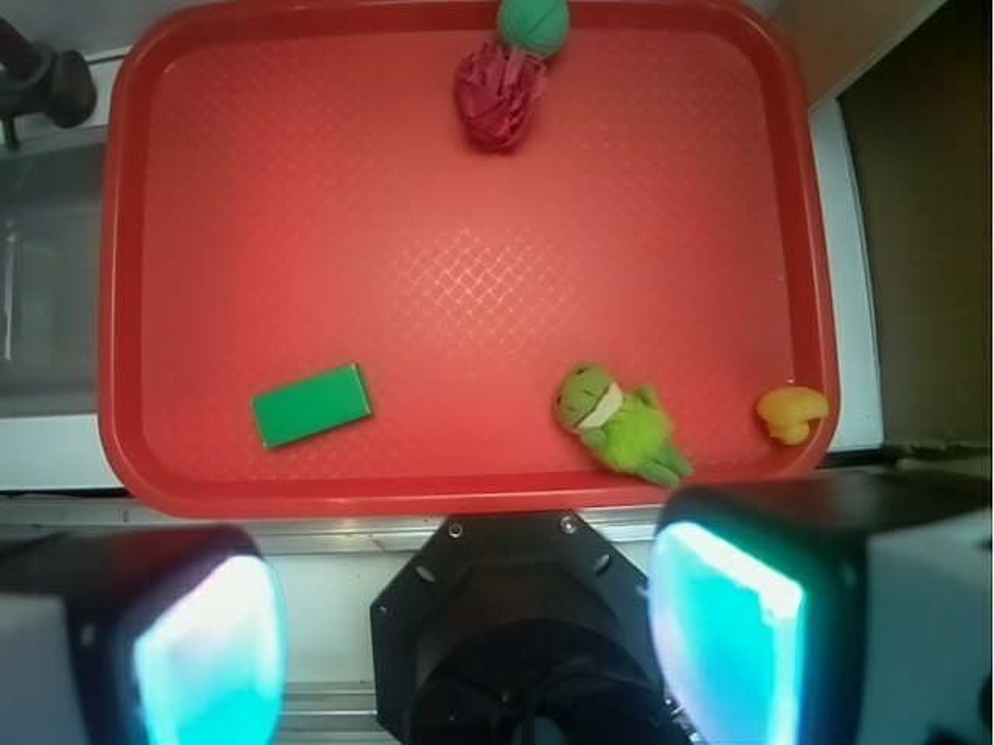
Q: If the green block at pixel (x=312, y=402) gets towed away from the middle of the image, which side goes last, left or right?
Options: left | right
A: right
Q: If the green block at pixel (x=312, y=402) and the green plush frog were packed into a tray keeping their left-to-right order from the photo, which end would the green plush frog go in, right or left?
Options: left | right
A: right
